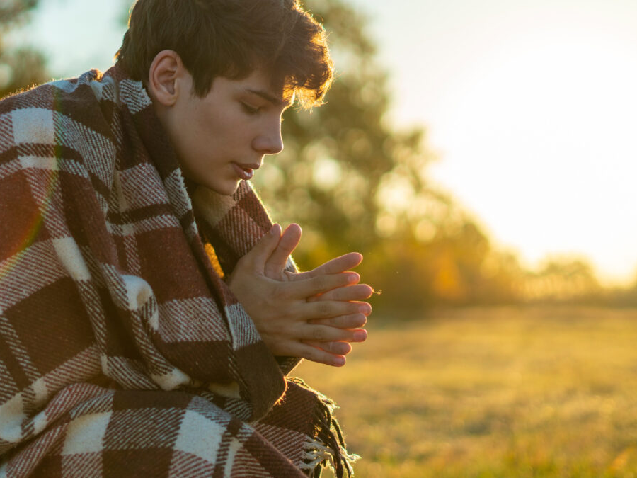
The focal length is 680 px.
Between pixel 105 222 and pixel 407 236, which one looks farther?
pixel 407 236

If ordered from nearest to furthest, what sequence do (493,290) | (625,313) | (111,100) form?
1. (111,100)
2. (625,313)
3. (493,290)

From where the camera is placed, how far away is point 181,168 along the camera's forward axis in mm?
2386

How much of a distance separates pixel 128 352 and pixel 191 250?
1.25 feet

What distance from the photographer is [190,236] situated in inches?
86.9

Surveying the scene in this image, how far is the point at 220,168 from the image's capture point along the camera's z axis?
7.65ft

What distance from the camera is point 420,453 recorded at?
472 cm

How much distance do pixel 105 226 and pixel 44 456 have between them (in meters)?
0.65

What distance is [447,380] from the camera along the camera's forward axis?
8.67 m

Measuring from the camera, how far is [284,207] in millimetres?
20996

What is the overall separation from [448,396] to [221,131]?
18.9 feet

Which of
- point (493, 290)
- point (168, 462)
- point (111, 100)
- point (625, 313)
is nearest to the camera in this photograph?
point (168, 462)

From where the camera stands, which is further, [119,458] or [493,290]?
[493,290]

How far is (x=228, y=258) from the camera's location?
254 cm

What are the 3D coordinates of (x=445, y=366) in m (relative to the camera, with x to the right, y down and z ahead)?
(2.05, 2.06, 10.99)

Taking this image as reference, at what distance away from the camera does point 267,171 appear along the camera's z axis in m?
21.0

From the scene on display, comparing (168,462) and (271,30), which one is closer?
(168,462)

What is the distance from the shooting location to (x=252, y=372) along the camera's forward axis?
2059mm

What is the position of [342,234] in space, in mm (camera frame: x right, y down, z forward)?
(747, -156, 21462)

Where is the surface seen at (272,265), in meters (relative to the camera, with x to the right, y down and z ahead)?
(-0.16, 0.09, 2.40)

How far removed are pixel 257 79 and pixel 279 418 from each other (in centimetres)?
113

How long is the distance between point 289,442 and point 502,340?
14.0 meters

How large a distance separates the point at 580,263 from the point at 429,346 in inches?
1232
